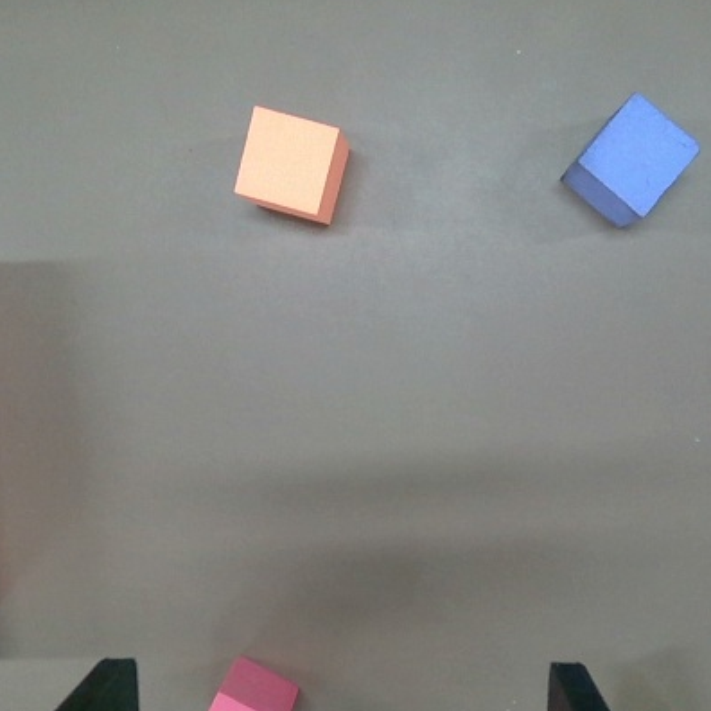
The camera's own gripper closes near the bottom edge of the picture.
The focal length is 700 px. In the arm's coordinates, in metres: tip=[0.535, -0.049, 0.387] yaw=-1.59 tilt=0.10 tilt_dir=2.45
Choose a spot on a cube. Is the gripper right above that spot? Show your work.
Cube: pixel (295, 157)
Spot straight below the gripper: (409, 409)
Error right in the image ≈ -0.072 m
Error up in the image ≈ 0.184 m
Image right, in the arm's axes = (cos(yaw), sin(yaw)) = (cos(-1.59), sin(-1.59)) = (-0.019, -1.000)
Image up, in the arm's axes = (-sin(yaw), cos(yaw)) = (1.000, -0.019)
Move = error right × image right + error up × image up = -0.072 × (-0.019, -1.000) + 0.184 × (1.000, -0.019) = (0.185, 0.069) m
Target = tip + move = (0.535, -0.049) + (0.185, 0.069) = (0.720, 0.020) m
Distance to move = √(0.185² + 0.069²) = 0.197 m
Lined up (within 0.02 m)? 0.197 ≥ 0.02, so no
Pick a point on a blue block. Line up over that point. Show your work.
Blue block: pixel (641, 151)
Spot straight below the gripper: (409, 409)
Error right in the image ≈ 0.160 m
Error up in the image ≈ 0.181 m
Image right, in the arm's axes = (cos(yaw), sin(yaw)) = (cos(-1.59), sin(-1.59)) = (-0.019, -1.000)
Image up, in the arm's axes = (-sin(yaw), cos(yaw)) = (1.000, -0.019)
Move = error right × image right + error up × image up = 0.160 × (-0.019, -1.000) + 0.181 × (1.000, -0.019) = (0.178, -0.163) m
Target = tip + move = (0.535, -0.049) + (0.178, -0.163) = (0.713, -0.212) m
Distance to move = √(0.178² + (-0.163)²) = 0.241 m
Lined up before the move (within 0.02 m)? 0.241 ≥ 0.02, so no
